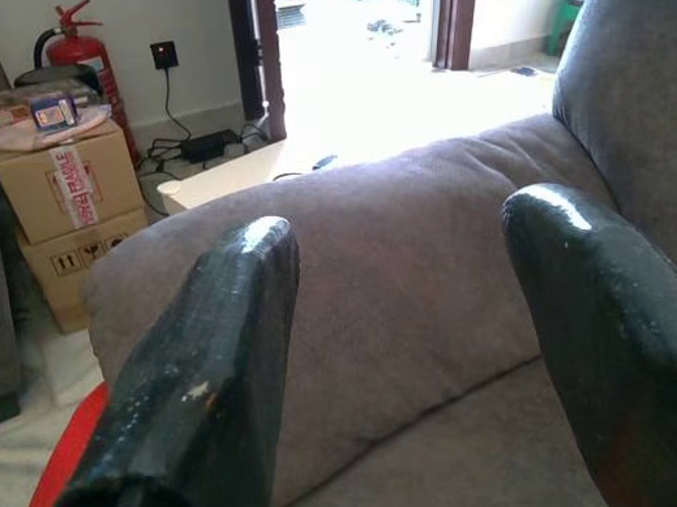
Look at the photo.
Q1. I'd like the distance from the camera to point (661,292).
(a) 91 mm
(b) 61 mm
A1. (b)

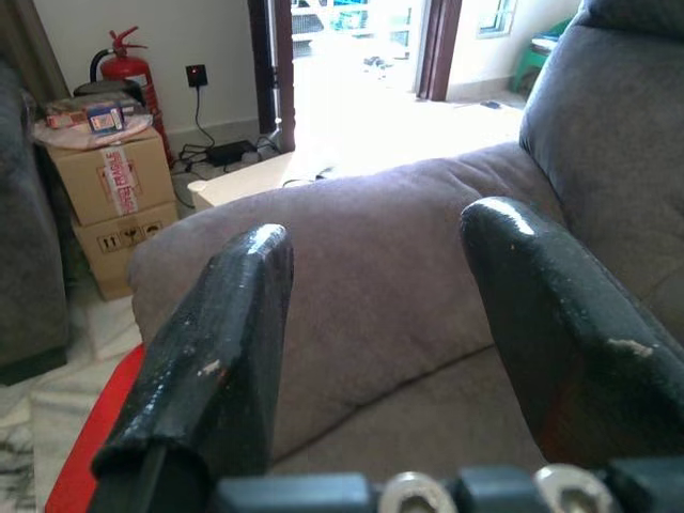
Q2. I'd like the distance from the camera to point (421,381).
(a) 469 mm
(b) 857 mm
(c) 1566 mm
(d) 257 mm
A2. (a)

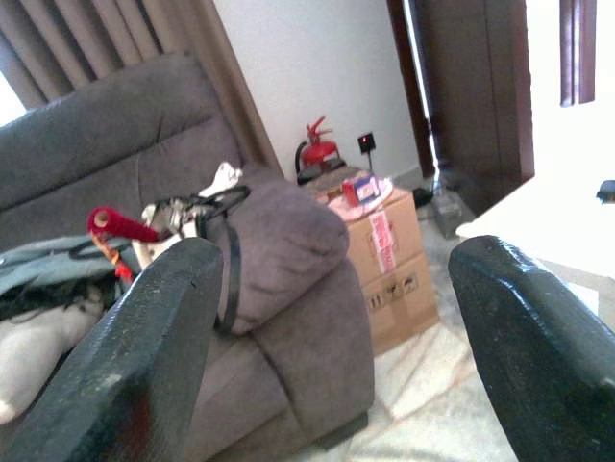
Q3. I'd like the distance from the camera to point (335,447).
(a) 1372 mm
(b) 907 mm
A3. (b)

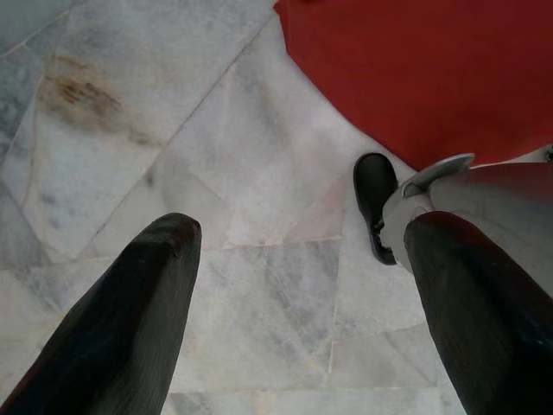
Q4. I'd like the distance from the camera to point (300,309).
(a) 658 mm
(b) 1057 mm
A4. (a)

